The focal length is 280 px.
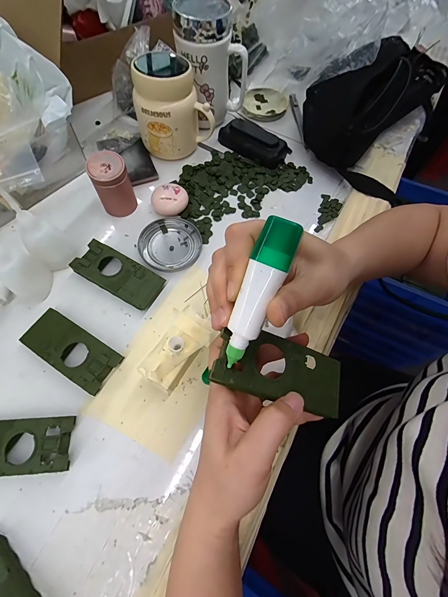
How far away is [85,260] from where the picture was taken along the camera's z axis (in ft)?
1.072

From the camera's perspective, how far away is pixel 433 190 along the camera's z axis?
77.9 cm

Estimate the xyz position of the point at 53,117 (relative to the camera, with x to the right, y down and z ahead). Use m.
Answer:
(-0.205, -0.219, 0.335)

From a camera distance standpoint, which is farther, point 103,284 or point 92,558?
point 103,284

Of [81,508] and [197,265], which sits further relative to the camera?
[197,265]

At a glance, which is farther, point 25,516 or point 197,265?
point 197,265

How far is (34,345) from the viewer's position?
0.291m

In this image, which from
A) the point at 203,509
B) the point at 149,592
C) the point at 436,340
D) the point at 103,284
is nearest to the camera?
the point at 203,509

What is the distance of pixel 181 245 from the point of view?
0.367 metres

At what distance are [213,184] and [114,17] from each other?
0.303 m

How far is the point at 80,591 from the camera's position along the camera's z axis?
8.98 inches

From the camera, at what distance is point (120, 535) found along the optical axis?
0.243 metres

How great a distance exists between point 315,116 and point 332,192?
112 mm

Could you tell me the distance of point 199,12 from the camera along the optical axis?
33.8cm

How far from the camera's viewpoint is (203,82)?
392 mm

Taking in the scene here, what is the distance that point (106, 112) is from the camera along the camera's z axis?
1.530ft

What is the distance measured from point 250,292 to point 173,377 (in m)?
0.144

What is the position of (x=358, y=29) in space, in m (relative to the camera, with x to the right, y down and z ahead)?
(0.156, -0.312, 0.322)

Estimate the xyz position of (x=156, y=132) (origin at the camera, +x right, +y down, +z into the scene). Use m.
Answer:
(-0.093, -0.228, 0.382)

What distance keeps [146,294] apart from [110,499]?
0.200 meters

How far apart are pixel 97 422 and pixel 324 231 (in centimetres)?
35.8

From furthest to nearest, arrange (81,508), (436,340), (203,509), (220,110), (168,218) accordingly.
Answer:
(436,340) → (220,110) → (168,218) → (81,508) → (203,509)

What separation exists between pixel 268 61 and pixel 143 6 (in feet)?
0.804
